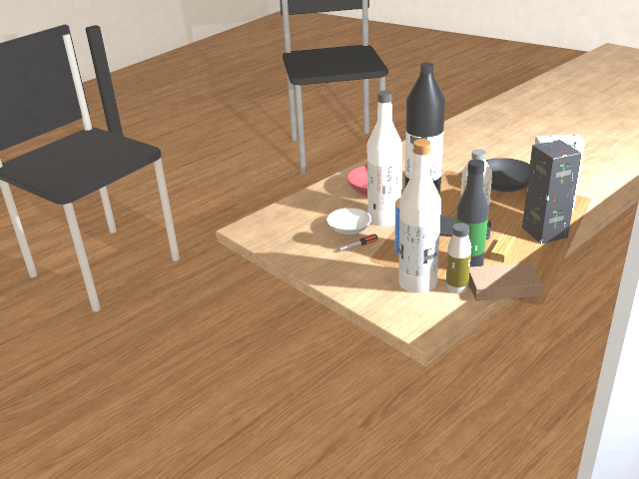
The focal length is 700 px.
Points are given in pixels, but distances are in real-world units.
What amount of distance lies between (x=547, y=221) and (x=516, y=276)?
187mm

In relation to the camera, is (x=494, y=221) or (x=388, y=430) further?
(x=388, y=430)

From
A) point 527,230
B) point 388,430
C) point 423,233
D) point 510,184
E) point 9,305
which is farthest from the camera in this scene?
point 9,305

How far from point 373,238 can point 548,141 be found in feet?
1.408

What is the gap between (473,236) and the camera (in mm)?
1358

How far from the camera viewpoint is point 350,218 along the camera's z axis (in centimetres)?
159.5

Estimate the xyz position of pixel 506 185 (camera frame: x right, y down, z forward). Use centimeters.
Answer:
(45.8, -13.3, 170.3)

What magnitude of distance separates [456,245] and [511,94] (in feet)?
3.619

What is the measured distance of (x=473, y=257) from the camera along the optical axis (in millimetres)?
1386

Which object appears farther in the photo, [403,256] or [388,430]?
[388,430]

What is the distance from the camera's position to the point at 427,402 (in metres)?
1.998

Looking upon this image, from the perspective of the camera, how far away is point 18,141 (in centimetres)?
244.0

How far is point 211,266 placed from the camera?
264.4 cm

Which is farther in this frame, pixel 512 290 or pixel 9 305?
pixel 9 305

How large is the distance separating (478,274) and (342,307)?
27.1 centimetres

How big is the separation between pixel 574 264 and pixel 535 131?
0.762 m

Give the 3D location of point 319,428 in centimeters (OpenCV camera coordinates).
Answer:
(-0.1, 52.6, 193.5)

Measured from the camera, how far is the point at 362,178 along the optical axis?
174.6 centimetres

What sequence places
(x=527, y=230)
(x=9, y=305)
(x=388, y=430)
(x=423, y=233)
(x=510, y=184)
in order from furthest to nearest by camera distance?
(x=9, y=305), (x=388, y=430), (x=510, y=184), (x=527, y=230), (x=423, y=233)

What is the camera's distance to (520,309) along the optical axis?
233.6 centimetres

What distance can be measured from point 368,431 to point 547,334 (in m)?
0.703

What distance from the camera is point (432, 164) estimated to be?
1639 millimetres

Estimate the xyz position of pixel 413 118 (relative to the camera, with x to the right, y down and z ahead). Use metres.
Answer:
(0.215, -0.277, 1.588)
